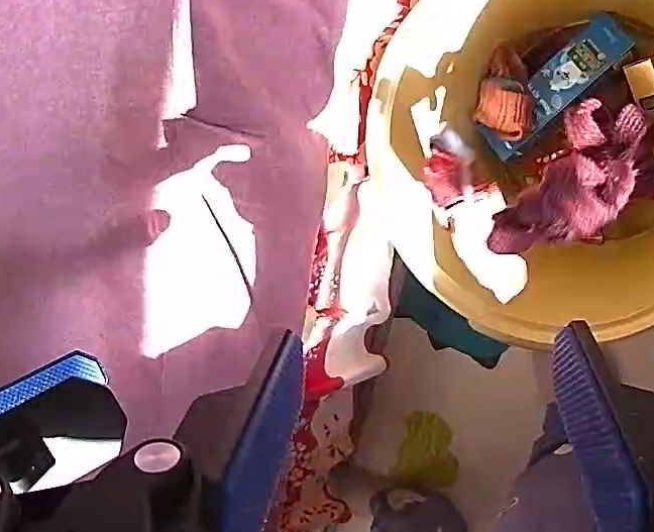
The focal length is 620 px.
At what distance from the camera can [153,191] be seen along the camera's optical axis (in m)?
0.31

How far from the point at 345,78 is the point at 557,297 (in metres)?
0.24

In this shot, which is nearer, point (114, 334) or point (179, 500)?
point (179, 500)

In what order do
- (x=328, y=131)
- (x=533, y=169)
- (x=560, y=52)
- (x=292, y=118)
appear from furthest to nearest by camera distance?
1. (x=533, y=169)
2. (x=560, y=52)
3. (x=328, y=131)
4. (x=292, y=118)

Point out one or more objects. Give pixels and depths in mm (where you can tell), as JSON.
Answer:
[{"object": "maroon wrapper", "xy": [579, 182]}, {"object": "blue carton", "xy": [574, 71], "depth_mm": 532}]

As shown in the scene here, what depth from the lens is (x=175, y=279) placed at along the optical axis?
347 millimetres

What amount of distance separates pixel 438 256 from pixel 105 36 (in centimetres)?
29.4

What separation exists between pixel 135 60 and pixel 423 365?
1.964 ft

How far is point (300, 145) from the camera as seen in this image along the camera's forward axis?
0.40m

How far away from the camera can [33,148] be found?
0.29 metres

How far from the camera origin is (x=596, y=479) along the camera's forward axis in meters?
0.09

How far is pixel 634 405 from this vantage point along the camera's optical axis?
0.09 metres

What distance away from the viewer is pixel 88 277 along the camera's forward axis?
1.036 feet

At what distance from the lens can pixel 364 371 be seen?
2.168 ft

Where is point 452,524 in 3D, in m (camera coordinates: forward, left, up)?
(0.777, -0.157, -0.353)

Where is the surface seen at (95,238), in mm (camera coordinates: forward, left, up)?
(308, 121, 11)

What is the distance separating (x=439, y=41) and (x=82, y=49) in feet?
0.92

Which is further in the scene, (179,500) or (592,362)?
(592,362)
